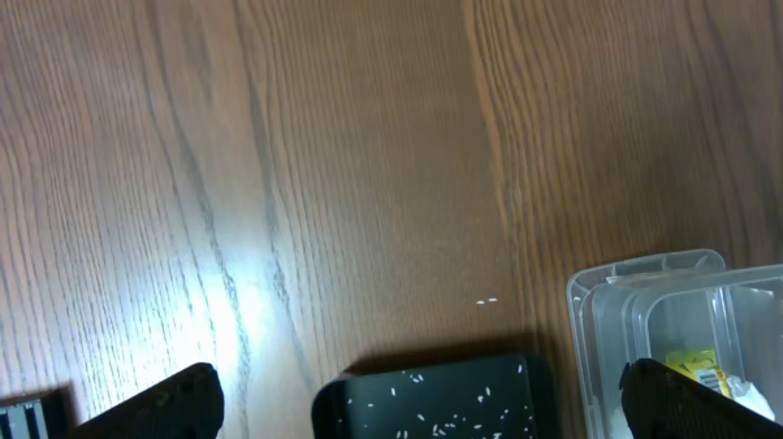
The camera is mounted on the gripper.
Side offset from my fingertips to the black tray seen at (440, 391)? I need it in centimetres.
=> right: 1.8 centimetres
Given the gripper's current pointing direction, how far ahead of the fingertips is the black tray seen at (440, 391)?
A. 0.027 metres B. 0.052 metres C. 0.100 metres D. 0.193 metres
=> D
